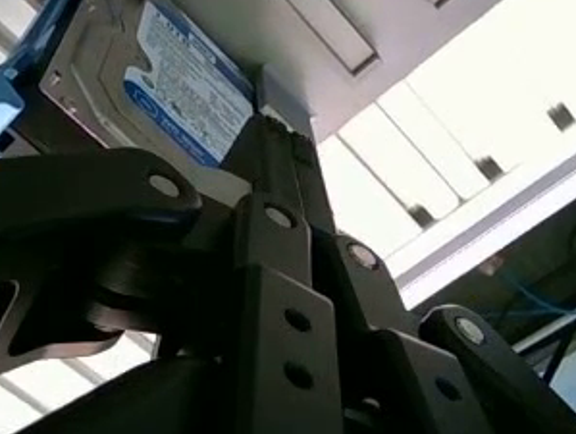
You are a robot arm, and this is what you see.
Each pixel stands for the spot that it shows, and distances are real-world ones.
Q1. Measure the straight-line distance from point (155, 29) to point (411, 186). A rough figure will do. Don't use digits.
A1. One hundred sixty-five millimetres

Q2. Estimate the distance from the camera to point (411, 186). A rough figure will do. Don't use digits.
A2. Three hundred eighty millimetres

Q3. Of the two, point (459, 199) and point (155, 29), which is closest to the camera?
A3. Point (155, 29)

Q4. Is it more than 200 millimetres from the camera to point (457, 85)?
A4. Yes

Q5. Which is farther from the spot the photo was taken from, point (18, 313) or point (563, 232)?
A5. Point (563, 232)

